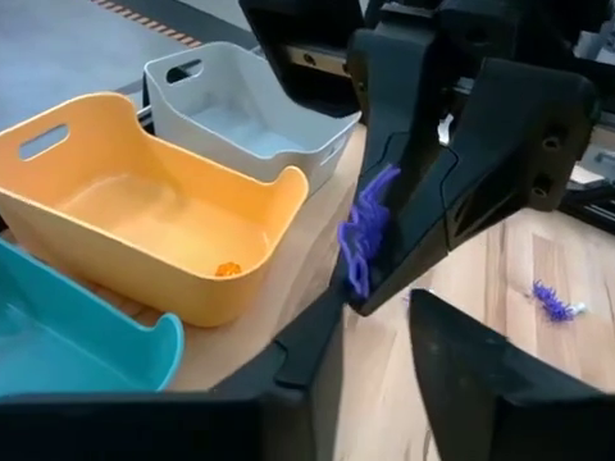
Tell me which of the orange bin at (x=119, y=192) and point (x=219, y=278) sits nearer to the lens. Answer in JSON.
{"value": "point (x=219, y=278)"}
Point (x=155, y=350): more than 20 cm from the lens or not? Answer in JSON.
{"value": true}
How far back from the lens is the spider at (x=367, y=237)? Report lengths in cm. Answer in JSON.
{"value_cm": 11.5}
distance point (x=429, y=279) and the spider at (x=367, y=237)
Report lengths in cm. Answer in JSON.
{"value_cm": 31.2}
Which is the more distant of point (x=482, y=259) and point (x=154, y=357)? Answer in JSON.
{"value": "point (x=482, y=259)"}
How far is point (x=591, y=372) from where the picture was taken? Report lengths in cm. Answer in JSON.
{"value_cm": 36.4}
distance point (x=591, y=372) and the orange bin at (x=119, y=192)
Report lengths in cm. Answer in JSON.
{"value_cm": 46.5}
